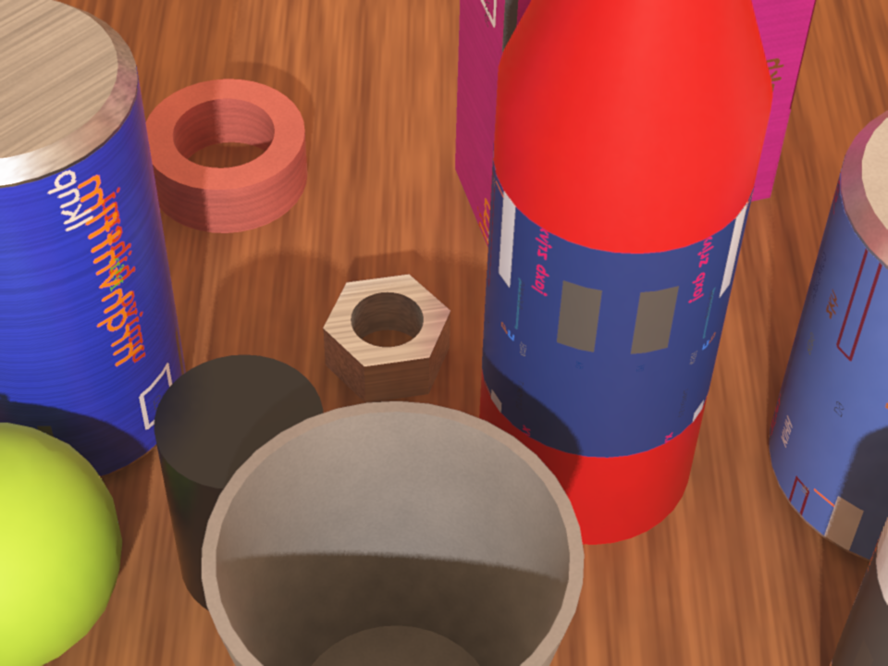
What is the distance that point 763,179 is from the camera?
527mm

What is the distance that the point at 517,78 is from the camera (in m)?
0.352

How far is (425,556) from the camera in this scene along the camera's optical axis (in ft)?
1.342

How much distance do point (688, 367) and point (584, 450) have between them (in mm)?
35

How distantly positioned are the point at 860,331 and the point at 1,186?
20.0cm

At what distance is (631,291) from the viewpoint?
1.217 feet

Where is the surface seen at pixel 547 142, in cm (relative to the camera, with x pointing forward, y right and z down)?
(34.8, 2.2, -4.0)

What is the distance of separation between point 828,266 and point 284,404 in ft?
0.442

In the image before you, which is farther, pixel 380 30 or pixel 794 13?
pixel 380 30

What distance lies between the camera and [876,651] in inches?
14.64

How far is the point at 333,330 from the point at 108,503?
92 millimetres

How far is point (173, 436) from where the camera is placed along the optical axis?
39.6 centimetres

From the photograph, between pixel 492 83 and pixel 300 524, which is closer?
pixel 300 524

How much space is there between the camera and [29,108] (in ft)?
1.239

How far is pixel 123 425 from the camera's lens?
0.445 metres

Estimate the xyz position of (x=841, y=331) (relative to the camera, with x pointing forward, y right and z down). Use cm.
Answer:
(39.9, 9.5, 0.0)

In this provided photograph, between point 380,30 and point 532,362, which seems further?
point 380,30
